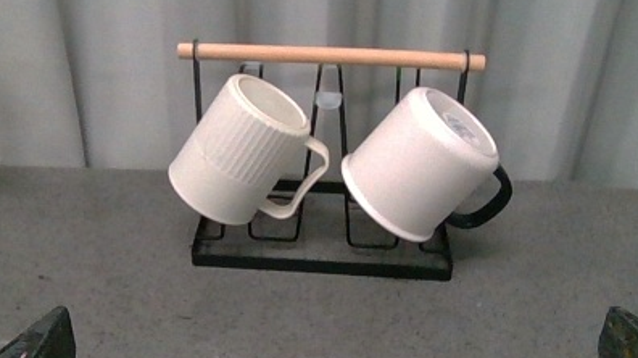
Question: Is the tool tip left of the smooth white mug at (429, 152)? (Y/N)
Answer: Y.

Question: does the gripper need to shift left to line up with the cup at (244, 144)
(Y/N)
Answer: Y.

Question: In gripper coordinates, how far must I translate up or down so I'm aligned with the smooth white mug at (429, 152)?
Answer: Down 141 millimeters.

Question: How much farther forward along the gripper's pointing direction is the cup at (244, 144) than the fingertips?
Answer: 350 millimeters.

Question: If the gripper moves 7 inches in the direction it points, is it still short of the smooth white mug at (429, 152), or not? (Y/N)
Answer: Y.

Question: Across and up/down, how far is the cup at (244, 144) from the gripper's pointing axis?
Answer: Left 30 millimeters and down 146 millimeters.

